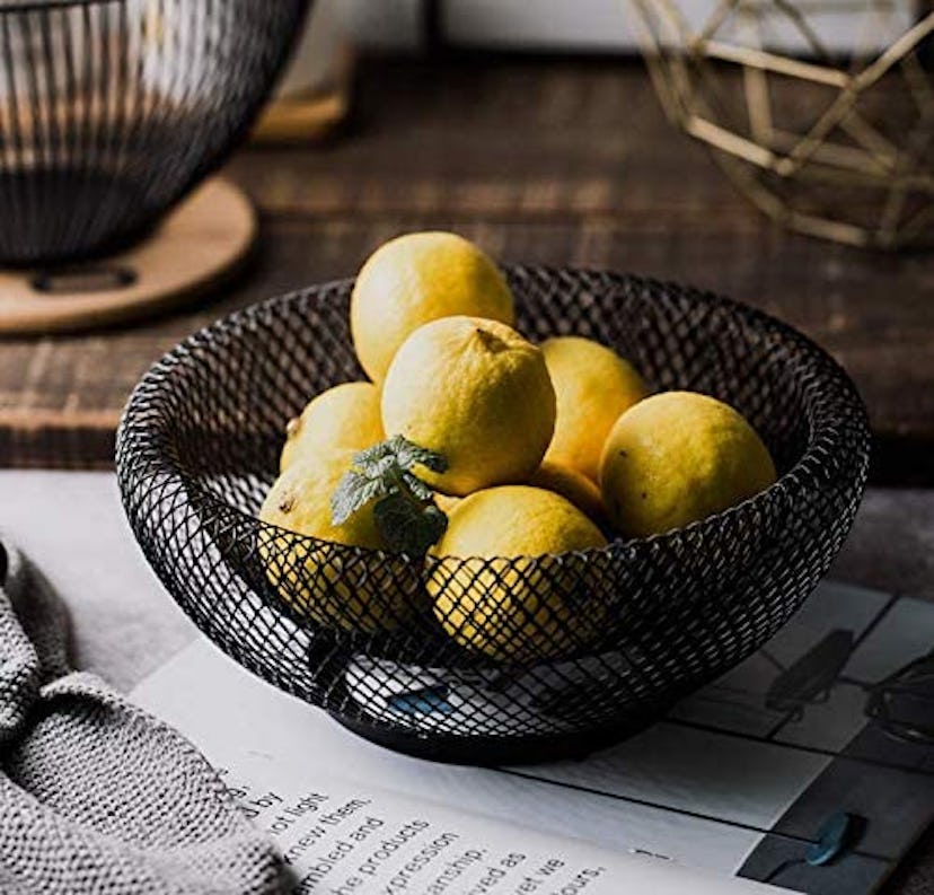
### Estimate the yellow lemon at pixel column 470, row 401's real width, not how big it looks in the image.
66 mm.

### camera to the basket base at pixel column 498, row 748 distance pls
1124 mm.

### what's the real distance the black wire mesh fruit basket at pixel column 569, row 600 to the basket base at pixel column 498, row 748
97 mm.

### Estimate how far the wire basket rim at pixel column 618, row 541 lies from the yellow lemon at pixel column 470, row 401 in the physical scene.
74 mm.

### Next: overall length of the basket base at pixel column 498, row 748.
120 mm.

### If you measured the black wire mesh fruit basket at pixel column 569, row 600 with a tape, what would you get along its longest side?
260 mm.

### What is the maximum extent of the wire basket rim at pixel column 618, row 541?
287 mm.

### Tell me if the mint leaf sprig at pixel column 394, row 494 would slide into a 80 mm opening without touching the sides.
Yep.

